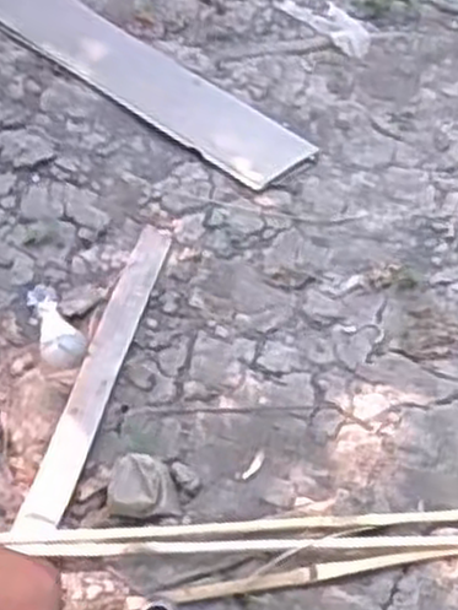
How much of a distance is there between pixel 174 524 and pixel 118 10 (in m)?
0.857

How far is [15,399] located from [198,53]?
0.626 metres

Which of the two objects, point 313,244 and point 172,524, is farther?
point 313,244

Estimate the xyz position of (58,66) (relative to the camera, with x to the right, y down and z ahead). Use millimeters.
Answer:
(-228, -318, 1334)

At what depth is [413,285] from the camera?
112.9 centimetres

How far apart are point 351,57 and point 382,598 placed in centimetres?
81.6

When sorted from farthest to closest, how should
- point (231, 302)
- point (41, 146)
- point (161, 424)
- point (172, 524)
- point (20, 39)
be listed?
point (20, 39), point (41, 146), point (231, 302), point (161, 424), point (172, 524)

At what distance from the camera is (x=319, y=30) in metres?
1.433

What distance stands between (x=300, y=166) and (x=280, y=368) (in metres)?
0.311

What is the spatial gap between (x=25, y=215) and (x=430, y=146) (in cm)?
53.5

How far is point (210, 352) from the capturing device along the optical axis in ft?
3.429

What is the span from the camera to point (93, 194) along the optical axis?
3.897 ft

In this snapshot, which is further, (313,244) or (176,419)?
(313,244)

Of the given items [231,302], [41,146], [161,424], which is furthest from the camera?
[41,146]

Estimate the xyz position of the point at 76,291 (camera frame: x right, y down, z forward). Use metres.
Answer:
(-0.167, -0.014, 1.074)

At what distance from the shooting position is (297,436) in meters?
0.981

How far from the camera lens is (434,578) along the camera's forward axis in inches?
34.29

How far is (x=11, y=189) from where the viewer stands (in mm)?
1170

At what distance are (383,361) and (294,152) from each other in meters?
0.330

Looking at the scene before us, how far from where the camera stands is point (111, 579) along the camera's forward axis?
859mm

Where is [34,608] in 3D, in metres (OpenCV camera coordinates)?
(-0.069, 0.108, 0.341)

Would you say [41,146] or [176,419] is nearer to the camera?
[176,419]

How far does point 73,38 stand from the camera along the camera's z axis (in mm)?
1379
